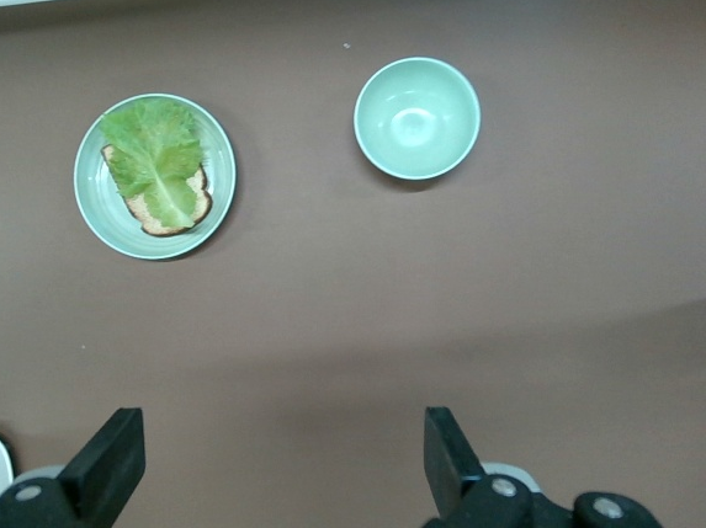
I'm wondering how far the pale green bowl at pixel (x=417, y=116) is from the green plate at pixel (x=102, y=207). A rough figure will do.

~39cm.

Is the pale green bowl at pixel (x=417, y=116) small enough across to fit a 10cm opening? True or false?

False.

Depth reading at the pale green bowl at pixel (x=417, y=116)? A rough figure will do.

~56cm.

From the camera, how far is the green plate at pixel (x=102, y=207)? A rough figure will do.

~58cm.

